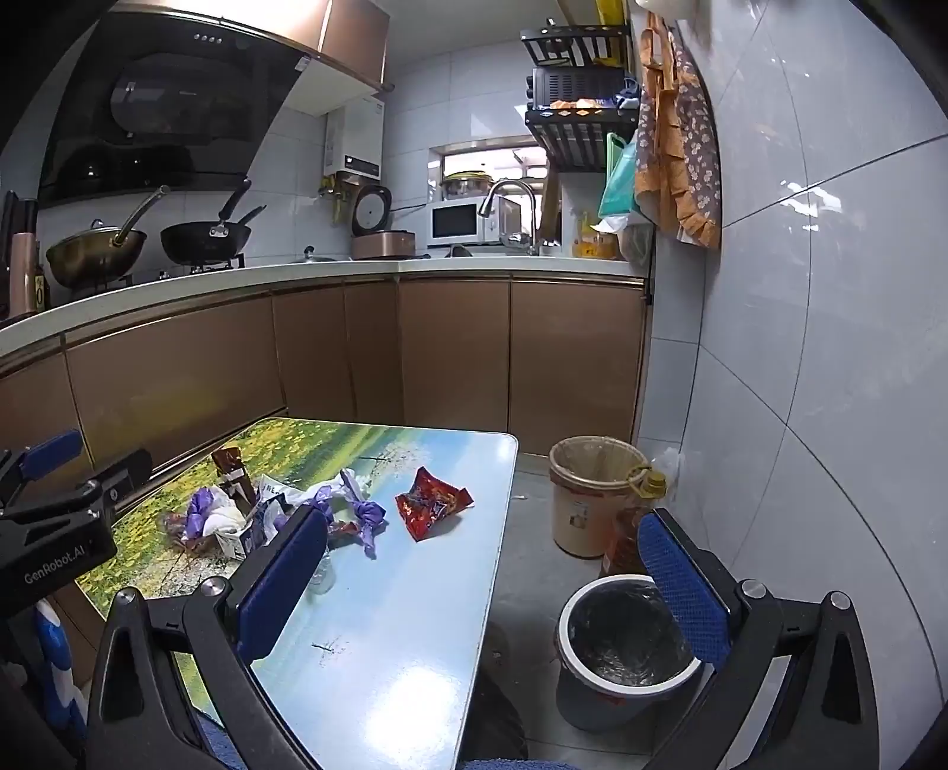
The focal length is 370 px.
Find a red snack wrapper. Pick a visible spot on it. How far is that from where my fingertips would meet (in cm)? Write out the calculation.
Where the fingertips would meet: at (485, 505), depth ≈ 12.9 cm
Red snack wrapper: at (429, 501), depth ≈ 42.2 cm
Forward = object depth − fingertip depth = 42.2 − 12.9 = 29.3 cm
Right of the fingertips ≈ -6.4 cm
Down from the fingertips ≈ 7.9 cm
Distance = √(forward² + right² + down²) = √(29.3² + (-6.4)² + 7.9²) = 31.0 cm
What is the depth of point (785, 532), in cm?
29.7
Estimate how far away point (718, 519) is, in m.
0.546
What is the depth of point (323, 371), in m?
1.051
